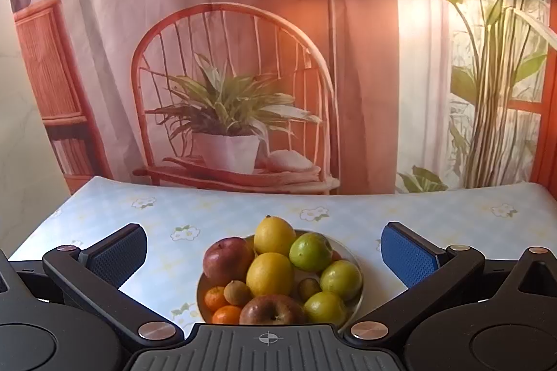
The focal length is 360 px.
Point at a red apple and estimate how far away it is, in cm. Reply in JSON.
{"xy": [228, 259], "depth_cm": 39.8}
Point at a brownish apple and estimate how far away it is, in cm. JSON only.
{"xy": [274, 309], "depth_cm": 32.2}
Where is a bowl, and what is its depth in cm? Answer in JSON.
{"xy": [204, 283], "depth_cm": 40.8}
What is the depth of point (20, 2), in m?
0.667
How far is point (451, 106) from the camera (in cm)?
56.8
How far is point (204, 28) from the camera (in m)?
0.605
